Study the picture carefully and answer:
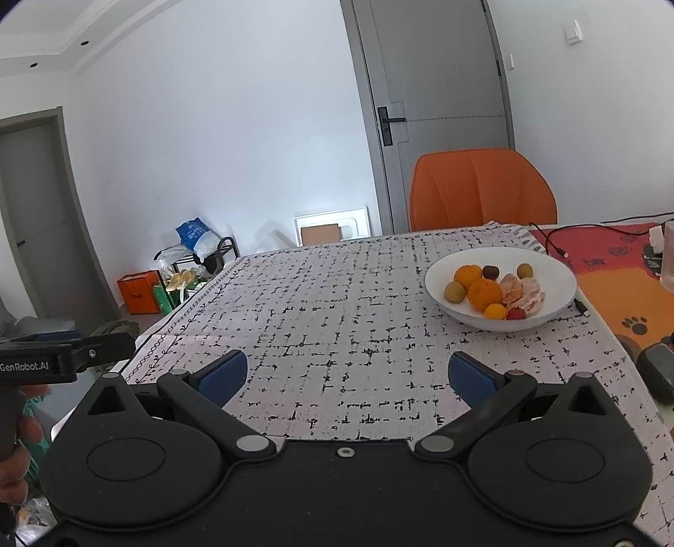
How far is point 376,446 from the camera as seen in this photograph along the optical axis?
0.057 meters

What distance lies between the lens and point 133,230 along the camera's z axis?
7.216ft

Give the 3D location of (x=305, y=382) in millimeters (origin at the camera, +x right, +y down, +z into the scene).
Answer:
(-44, 112, 322)

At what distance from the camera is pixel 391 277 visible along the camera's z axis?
0.508 meters

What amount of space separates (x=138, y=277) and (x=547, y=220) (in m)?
2.713

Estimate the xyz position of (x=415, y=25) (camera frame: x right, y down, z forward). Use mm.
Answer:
(408, -1490, 1384)

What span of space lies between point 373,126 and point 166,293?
1917 millimetres

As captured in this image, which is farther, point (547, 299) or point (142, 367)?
point (142, 367)

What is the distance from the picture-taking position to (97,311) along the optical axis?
7.152ft

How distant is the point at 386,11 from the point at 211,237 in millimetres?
1884

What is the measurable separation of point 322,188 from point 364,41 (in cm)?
98.3

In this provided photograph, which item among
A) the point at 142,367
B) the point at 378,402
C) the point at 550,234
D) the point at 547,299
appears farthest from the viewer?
the point at 550,234

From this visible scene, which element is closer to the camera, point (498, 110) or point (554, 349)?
point (554, 349)

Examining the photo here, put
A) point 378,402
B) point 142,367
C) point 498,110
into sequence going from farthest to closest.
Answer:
point 498,110 > point 142,367 > point 378,402

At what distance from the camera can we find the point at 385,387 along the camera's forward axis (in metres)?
0.296

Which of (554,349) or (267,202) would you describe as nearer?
(554,349)

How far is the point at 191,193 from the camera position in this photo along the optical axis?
79.75 inches

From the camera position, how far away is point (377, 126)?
169.1 centimetres

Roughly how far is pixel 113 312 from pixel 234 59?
2.372m

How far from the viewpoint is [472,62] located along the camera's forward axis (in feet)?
4.700

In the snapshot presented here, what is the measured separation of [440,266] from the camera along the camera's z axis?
1.453 feet

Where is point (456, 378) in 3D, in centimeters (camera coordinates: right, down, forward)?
(4.4, 4.0, 11.5)

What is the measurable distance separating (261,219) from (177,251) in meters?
0.682
